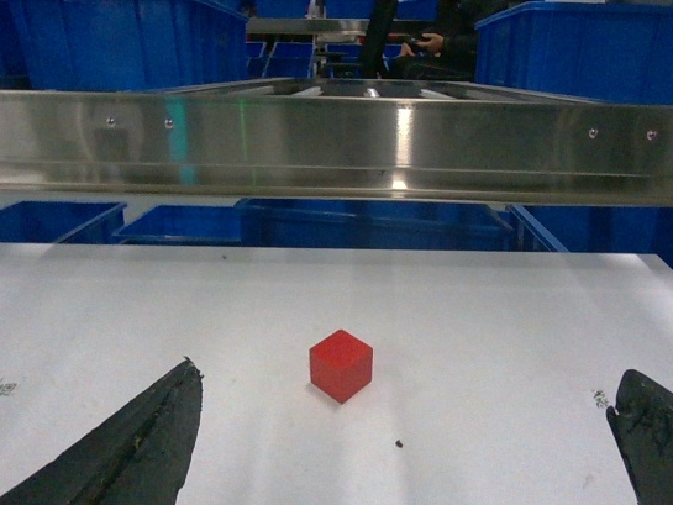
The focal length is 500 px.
Looking through the camera, the block @ (341, 364) is about 14.2 in away.
Seen from the camera, the surface at (30, 408) lies at a depth of 14.8 in.
The Euclidean distance from the block @ (341, 364) to the surface at (398, 330) measures 4.1 in.
The camera sees the surface at (621, 292) at a depth of 20.0 in.
In this image, the depth of the surface at (215, 353) is roughly 16.7 in.
